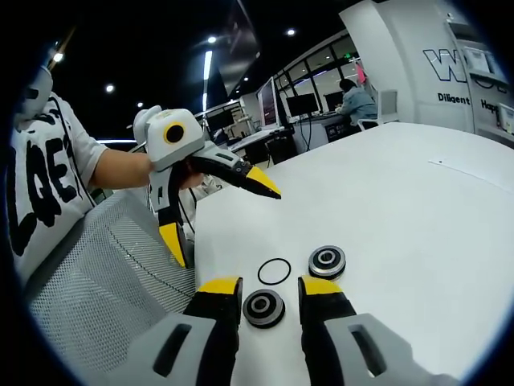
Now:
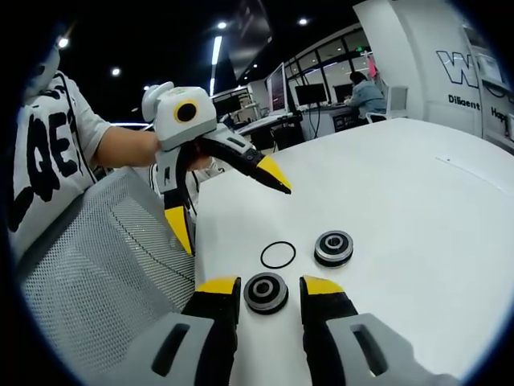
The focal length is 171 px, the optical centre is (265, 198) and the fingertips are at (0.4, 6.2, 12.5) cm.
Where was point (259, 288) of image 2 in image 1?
[256, 304]
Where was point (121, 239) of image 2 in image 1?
[123, 260]
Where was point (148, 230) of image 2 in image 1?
[148, 250]
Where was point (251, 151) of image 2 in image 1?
[240, 164]
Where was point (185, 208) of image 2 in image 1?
[178, 224]
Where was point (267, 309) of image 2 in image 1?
[265, 323]
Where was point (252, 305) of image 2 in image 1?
[251, 320]
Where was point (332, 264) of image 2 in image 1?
[325, 277]
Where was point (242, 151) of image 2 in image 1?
[231, 165]
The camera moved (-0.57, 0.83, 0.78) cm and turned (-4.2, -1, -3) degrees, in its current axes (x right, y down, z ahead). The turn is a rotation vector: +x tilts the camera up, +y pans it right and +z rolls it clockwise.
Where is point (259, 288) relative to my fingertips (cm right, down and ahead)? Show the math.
In image 1: (256, 304)
Lens distortion: too large to triangulate
Depth ≈ 14.8 cm
Right of the camera ≈ -0.6 cm
Down from the camera ≈ 8.7 cm
Offset = (right, down, depth) - fingertips = (-0.6, 8.7, 14.8) - (0.4, 6.2, 12.5) = (-1.0, 2.5, 2.3) cm
Between the fingers? no
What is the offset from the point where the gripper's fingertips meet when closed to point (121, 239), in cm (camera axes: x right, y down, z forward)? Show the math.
In image 1: (123, 260)
Lens distortion: too large to triangulate
Depth ≈ 16.2 cm
Right of the camera ≈ -19.1 cm
Down from the camera ≈ 5.5 cm
Offset = (right, down, depth) - fingertips = (-19.1, 5.5, 16.2) - (0.4, 6.2, 12.5) = (-19.5, -0.7, 3.7) cm
Between the fingers? no
